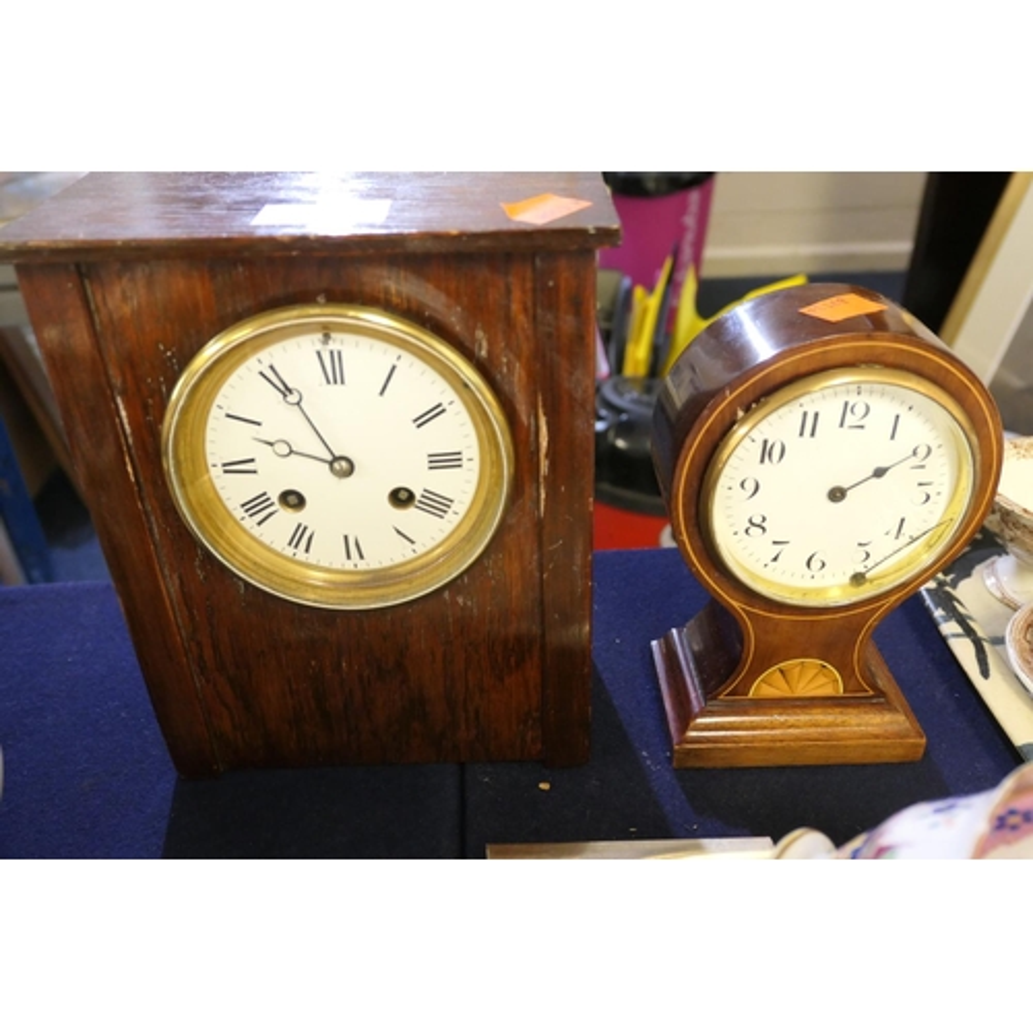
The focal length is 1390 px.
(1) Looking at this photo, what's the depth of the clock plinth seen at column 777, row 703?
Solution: 63.1 cm
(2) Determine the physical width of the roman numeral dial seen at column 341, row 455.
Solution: 13.7 cm
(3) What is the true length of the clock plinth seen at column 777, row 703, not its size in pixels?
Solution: 12.1 cm
